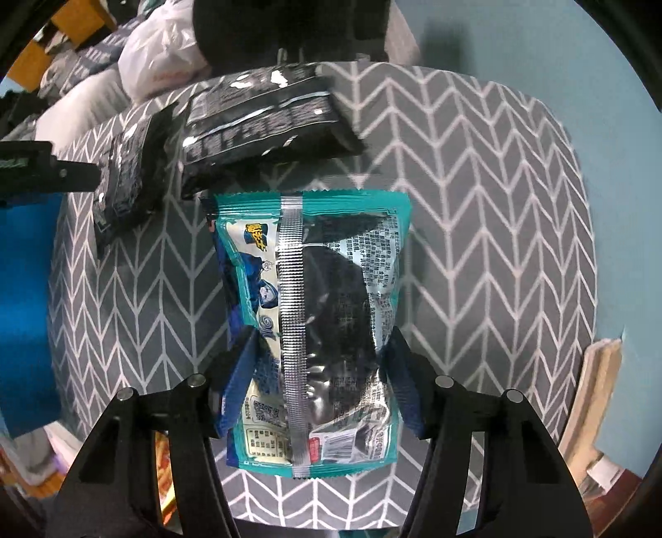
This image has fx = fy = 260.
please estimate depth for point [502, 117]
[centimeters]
14.3 centimeters

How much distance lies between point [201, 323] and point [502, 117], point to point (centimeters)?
28.0 centimeters

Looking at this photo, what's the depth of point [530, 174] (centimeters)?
14.0 centimeters

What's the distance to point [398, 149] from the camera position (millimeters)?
149 millimeters

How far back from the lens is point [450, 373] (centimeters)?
13.8 centimeters

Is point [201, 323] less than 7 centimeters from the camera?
no

